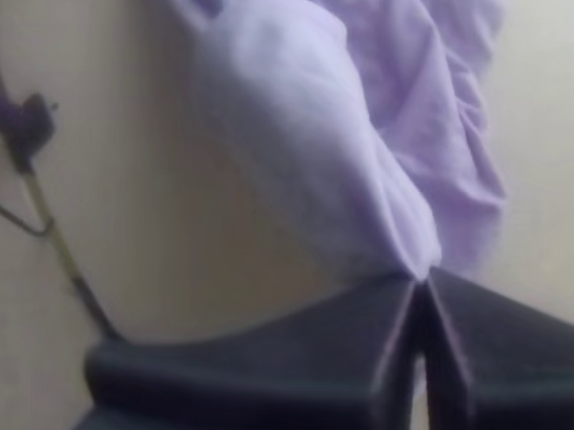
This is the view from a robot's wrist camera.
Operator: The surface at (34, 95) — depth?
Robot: 378 millimetres
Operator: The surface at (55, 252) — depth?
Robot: 363 millimetres
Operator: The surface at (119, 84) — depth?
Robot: 362 millimetres
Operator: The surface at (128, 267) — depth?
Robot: 348 millimetres
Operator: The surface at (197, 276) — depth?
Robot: 337 millimetres
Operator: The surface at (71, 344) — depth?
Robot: 355 millimetres
